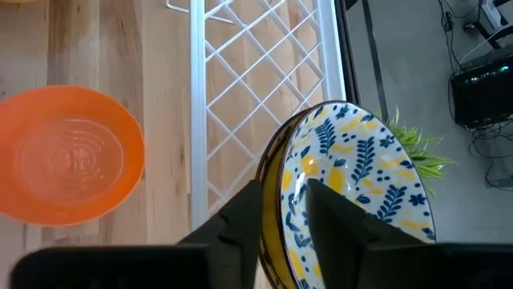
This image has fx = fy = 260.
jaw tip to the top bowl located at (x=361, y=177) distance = 0.086 meters
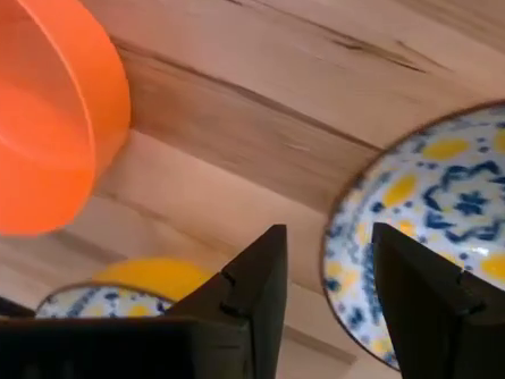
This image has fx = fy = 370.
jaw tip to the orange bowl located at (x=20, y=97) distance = 0.176 meters
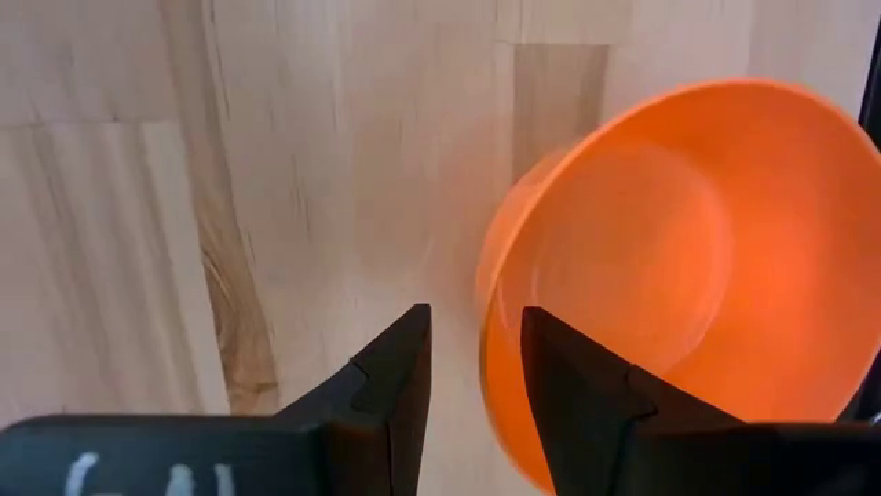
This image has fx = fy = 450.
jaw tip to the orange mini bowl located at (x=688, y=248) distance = 0.090 meters
